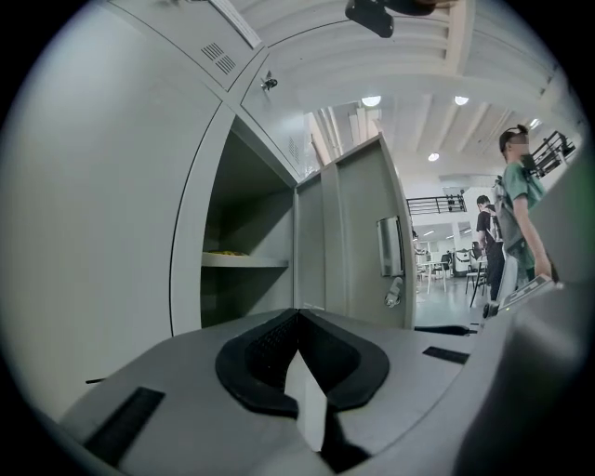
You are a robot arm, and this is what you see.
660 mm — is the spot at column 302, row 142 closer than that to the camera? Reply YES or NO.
YES
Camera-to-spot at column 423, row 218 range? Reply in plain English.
The distance from the camera to the spot at column 423, row 218 comes out to 4257 mm.
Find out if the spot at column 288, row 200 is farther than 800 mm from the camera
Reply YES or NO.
NO
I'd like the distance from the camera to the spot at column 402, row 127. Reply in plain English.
The spot at column 402, row 127 appears at a camera distance of 2936 mm.
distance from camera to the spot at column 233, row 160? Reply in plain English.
From the lens, the spot at column 233, row 160 is about 269 mm away.
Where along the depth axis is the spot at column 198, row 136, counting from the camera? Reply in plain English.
The depth of the spot at column 198, row 136 is 117 mm.
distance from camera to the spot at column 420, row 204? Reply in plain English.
In this image, the depth of the spot at column 420, row 204 is roughly 4303 mm.
